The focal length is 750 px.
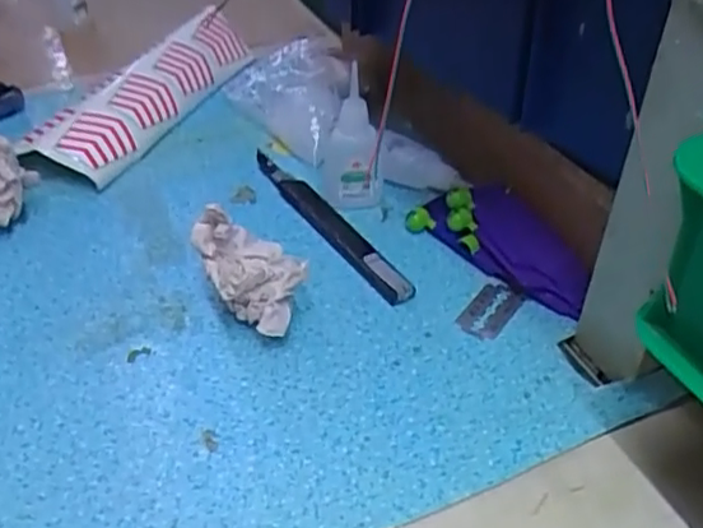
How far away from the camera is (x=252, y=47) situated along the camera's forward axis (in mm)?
586

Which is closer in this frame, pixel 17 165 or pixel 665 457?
pixel 665 457

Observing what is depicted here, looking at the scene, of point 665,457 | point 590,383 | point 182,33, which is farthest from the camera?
point 182,33

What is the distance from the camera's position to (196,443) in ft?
1.041

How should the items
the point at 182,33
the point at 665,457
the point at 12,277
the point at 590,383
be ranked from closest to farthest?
1. the point at 665,457
2. the point at 590,383
3. the point at 12,277
4. the point at 182,33

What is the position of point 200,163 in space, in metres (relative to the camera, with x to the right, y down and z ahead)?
(-0.098, -0.065, 0.486)

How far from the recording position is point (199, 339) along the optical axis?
1.192 feet

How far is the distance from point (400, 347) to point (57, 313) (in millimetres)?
172

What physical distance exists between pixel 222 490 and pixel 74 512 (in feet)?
0.187

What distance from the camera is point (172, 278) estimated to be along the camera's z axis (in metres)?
0.397

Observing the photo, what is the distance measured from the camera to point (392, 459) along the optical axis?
31.3 centimetres

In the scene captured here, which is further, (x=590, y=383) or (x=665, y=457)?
(x=590, y=383)

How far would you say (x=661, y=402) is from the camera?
0.335 metres

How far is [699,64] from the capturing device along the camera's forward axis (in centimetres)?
26.8

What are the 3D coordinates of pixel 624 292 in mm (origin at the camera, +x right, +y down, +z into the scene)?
(124, 13, 341)

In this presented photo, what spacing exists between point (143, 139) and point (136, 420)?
0.231 meters

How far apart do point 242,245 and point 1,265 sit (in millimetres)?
145

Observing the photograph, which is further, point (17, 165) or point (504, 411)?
point (17, 165)

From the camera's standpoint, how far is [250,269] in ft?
1.162

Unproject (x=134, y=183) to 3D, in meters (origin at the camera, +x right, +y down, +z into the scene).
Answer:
(-0.132, -0.049, 0.455)

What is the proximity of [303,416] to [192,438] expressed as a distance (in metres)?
0.048

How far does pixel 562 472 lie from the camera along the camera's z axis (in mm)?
310

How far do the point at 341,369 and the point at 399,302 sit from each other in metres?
0.051
